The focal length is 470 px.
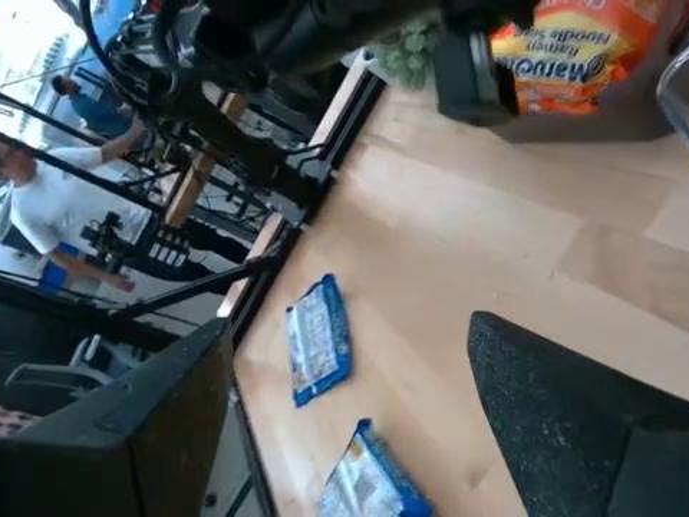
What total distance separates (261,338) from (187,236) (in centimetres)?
152.9

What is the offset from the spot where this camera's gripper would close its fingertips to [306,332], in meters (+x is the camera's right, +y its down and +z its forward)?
(-0.055, 0.082, 0.525)

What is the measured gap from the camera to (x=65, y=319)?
0.723 meters

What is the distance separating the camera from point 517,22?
23.0 centimetres

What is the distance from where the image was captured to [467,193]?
52.8 cm

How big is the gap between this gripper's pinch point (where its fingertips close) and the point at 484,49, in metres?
0.164

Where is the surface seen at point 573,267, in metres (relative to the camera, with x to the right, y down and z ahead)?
(0.184, 0.007, 0.390)

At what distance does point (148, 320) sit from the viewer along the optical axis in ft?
2.709

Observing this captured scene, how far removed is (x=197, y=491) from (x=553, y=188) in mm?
430

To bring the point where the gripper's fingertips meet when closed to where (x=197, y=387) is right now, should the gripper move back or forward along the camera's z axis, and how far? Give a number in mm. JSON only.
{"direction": "back", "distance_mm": 34}

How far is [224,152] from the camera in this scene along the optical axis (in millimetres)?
691

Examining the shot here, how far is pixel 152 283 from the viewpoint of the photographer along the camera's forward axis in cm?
224.5

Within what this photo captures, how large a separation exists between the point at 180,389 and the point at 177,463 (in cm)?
1.1

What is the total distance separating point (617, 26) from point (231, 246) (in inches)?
83.06

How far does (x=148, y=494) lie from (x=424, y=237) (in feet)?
1.687

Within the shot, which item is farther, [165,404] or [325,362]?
[325,362]

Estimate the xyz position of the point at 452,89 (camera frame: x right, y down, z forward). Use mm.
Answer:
(48, -76, 212)

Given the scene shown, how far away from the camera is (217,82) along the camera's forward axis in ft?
1.109

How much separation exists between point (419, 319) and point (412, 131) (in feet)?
0.970

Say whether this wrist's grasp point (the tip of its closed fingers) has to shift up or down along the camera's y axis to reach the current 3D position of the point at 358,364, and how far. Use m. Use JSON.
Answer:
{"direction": "down", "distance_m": 0.108}

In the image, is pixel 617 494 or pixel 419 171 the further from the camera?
pixel 419 171

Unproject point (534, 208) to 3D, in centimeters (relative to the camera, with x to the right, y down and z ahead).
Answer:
(17.5, -4.6, 44.5)

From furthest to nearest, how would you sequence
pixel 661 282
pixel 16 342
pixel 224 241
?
pixel 16 342
pixel 224 241
pixel 661 282

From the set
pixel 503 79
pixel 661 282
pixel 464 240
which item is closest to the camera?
pixel 503 79

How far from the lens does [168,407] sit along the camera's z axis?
0.065 meters

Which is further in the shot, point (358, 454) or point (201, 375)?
point (358, 454)

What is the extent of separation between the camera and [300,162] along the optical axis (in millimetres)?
836
